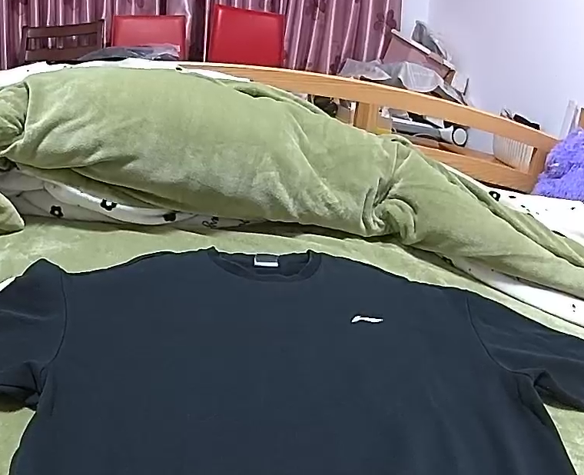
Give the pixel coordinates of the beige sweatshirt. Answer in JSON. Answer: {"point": null}
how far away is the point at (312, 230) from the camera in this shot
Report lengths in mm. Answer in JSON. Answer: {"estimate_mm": 850}
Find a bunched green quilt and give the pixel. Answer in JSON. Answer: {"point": [176, 156]}
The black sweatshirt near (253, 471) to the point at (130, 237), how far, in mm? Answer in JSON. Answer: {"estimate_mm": 490}
